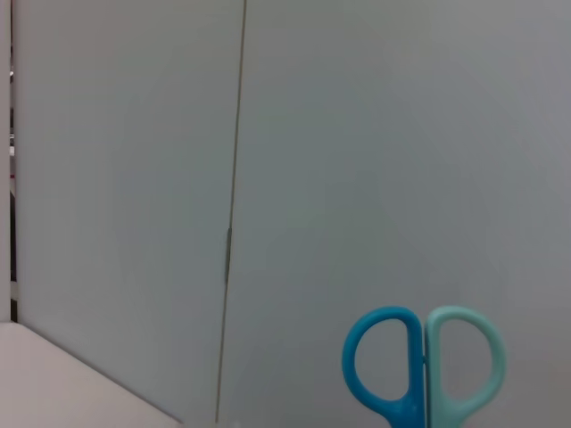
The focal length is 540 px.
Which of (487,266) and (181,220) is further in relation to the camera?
(181,220)

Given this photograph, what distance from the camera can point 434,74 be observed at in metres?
0.337

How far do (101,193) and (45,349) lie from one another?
226 millimetres

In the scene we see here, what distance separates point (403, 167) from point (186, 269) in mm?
240

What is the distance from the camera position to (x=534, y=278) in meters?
0.308

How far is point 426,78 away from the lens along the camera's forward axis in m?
0.341

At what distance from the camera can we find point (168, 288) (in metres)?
0.522

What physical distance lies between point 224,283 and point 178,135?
0.465ft

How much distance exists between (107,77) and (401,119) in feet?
1.118

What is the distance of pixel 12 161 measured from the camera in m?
0.702

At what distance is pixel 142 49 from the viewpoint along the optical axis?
51.7 cm

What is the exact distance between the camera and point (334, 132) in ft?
1.267

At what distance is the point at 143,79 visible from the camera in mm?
521

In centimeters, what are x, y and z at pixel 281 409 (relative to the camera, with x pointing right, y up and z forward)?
(-0.8, -15.7, 43.9)

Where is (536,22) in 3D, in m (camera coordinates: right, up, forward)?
(0.135, 0.106, 0.300)

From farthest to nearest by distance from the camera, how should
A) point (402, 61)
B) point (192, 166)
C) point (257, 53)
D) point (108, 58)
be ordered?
point (108, 58), point (192, 166), point (257, 53), point (402, 61)

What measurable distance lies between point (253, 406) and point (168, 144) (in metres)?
0.247

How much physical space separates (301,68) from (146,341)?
0.320 m

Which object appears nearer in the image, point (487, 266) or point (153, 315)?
point (487, 266)

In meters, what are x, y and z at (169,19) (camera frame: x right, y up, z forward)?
(-0.110, 0.176, 0.489)

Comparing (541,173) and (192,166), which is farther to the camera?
(192,166)

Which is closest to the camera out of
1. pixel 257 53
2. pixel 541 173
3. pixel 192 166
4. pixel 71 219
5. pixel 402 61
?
pixel 541 173

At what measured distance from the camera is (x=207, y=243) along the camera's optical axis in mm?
480
